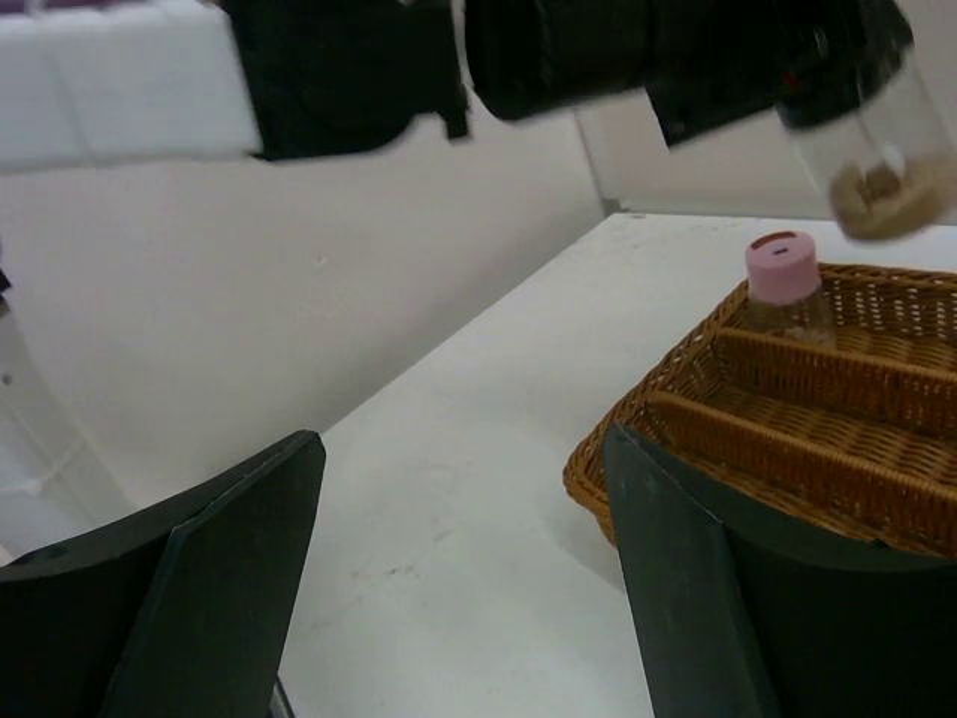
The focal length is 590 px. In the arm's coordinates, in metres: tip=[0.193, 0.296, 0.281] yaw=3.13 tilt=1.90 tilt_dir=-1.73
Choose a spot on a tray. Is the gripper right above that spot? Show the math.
Tray: pixel (839, 437)
Going straight down, the gripper lands: below the image
Error right in the image ≈ 0.172 m
Error up in the image ≈ 0.208 m
Image right, in the arm's axes = (cos(yaw), sin(yaw)) = (cos(3.13), sin(3.13)) = (-1.000, 0.012)
Image up, in the arm's axes = (-sin(yaw), cos(yaw)) = (-0.012, -1.000)
Move = error right × image right + error up × image up = 0.172 × (-1.000, 0.012) + 0.208 × (-0.012, -1.000) = (-0.174, -0.206) m
Goal = tip + move = (0.193, 0.296) + (-0.174, -0.206) = (0.019, 0.090) m
Length of the move = √((-0.174)² + (-0.206)²) = 0.270 m
Lined up (within 0.02 m)? 0.270 ≥ 0.02, so no
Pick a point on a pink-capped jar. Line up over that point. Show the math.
Pink-capped jar: pixel (788, 307)
Going straight down, the gripper lands: below the image
Error right in the image ≈ 0.176 m
Error up in the image ≈ 0.270 m
Image right, in the arm's axes = (cos(yaw), sin(yaw)) = (cos(3.13), sin(3.13)) = (-1.000, 0.012)
Image up, in the arm's axes = (-sin(yaw), cos(yaw)) = (-0.012, -1.000)
Move = error right × image right + error up × image up = 0.176 × (-1.000, 0.012) + 0.270 × (-0.012, -1.000) = (-0.179, -0.268) m
Goal = tip + move = (0.193, 0.296) + (-0.179, -0.268) = (0.014, 0.028) m
Length of the move = √((-0.179)² + (-0.268)²) = 0.322 m
Lined up before the move (within 0.02 m)? 0.322 ≥ 0.02, so no
